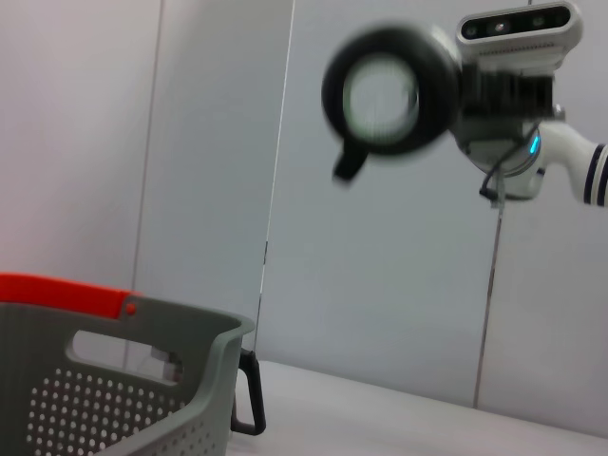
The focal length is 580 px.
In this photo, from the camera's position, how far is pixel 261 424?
64.2 cm

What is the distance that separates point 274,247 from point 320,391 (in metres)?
0.27

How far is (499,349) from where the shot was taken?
91.1 cm

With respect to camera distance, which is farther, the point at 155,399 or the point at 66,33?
the point at 66,33

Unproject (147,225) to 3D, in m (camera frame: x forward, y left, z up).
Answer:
(0.700, 0.181, 0.008)

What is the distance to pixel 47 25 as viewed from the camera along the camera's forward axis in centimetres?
53.1

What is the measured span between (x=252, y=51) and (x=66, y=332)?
1.841 feet

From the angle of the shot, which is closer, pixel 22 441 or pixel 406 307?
pixel 22 441

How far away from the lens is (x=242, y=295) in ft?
3.17

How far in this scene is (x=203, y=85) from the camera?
0.78 meters

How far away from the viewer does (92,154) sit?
0.60m

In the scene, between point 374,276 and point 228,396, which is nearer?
point 228,396

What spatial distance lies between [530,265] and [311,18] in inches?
21.80

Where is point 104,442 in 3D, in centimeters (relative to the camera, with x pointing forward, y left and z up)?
(46.8, 15.4, -16.9)

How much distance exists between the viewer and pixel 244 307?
980 millimetres

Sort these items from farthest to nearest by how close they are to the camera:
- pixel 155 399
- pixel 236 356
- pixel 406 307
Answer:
pixel 406 307
pixel 155 399
pixel 236 356

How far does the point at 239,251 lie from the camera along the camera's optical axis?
937mm

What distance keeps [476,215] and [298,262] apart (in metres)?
0.31

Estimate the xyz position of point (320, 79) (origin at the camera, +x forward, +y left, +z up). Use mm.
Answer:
(1011, -40, 267)

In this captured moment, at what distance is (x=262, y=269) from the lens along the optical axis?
1031 millimetres

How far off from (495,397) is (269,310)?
15.75 inches

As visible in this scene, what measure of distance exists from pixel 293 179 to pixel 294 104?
0.431 ft

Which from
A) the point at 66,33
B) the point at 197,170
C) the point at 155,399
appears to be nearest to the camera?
the point at 155,399
